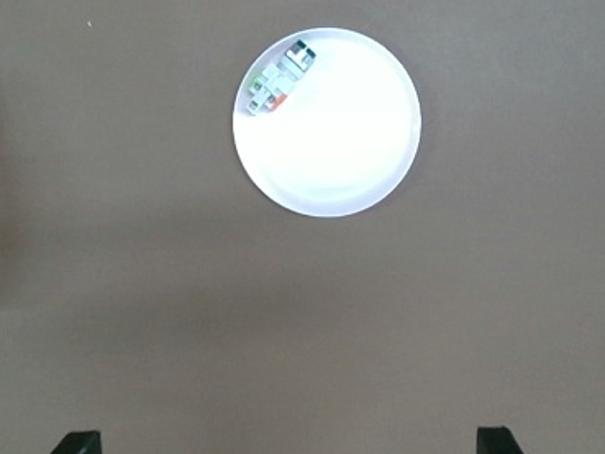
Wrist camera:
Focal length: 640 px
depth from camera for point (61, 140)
The camera sees point (61, 140) at a depth of 65.7 centimetres.

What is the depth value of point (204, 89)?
From where the picture was taken, point (204, 89) is about 63.9 centimetres away.

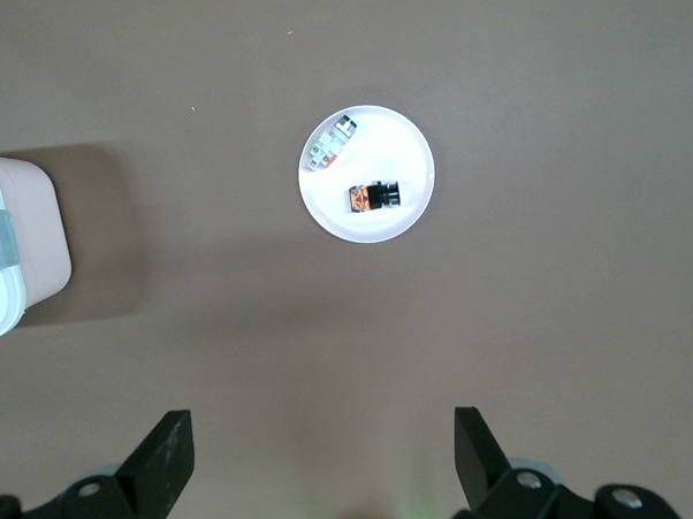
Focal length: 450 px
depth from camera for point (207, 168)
The camera sees point (207, 168) at a depth of 63.0 centimetres.

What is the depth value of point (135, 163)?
From where the picture was taken, point (135, 163) is about 63.4 centimetres away.

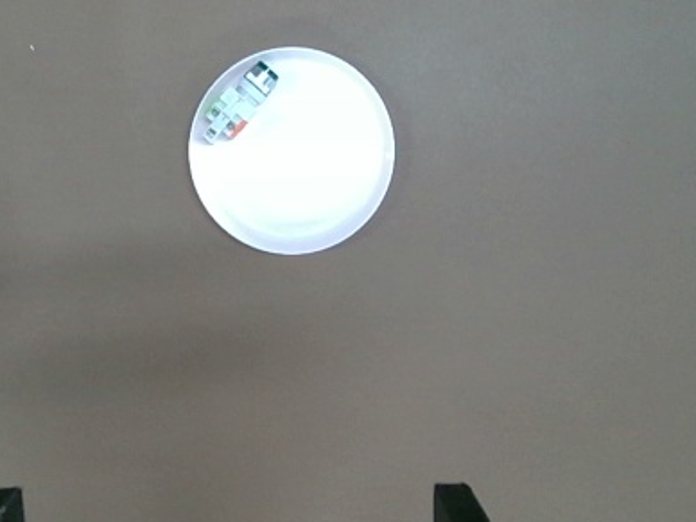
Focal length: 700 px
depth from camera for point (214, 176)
The camera sees point (214, 176) at a depth of 62.7 centimetres.

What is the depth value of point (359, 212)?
From where the picture was taken, point (359, 212) is about 63.9 centimetres away.

